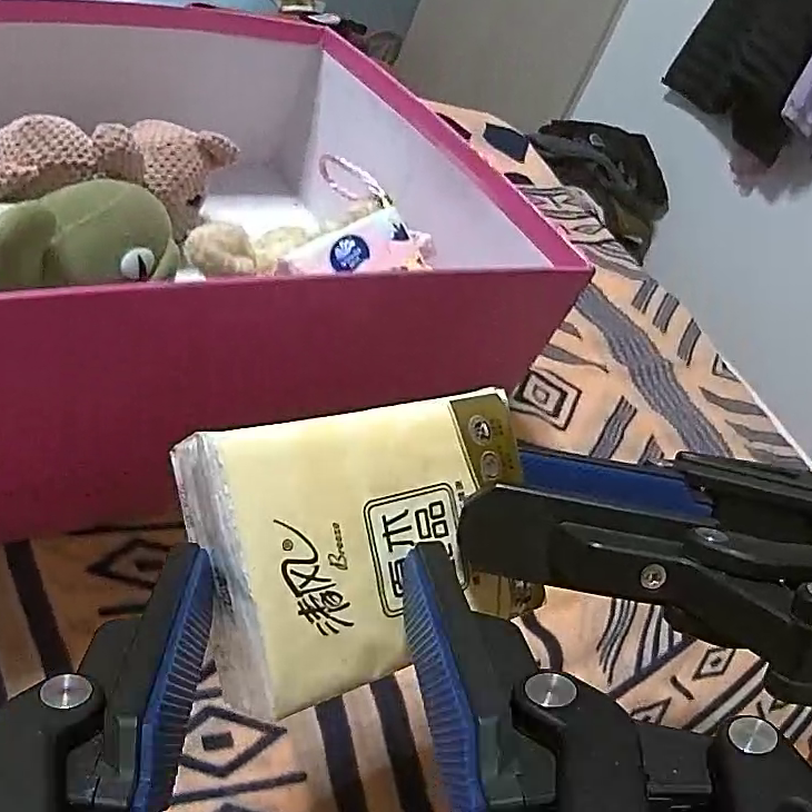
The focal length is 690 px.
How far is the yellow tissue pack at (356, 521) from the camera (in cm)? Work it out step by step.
Real span ≈ 4.9 cm
Edge pixels: (336, 417), (387, 674)
Apparent span = √((387 - 336)² + (674 - 417)²) = 262 px
Distance from the camera = focal length × real span / apparent span = 690 × 4.9 / 262 = 12.9 cm
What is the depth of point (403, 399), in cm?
25.3
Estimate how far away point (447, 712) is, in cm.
8.1
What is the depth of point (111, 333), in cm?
16.1
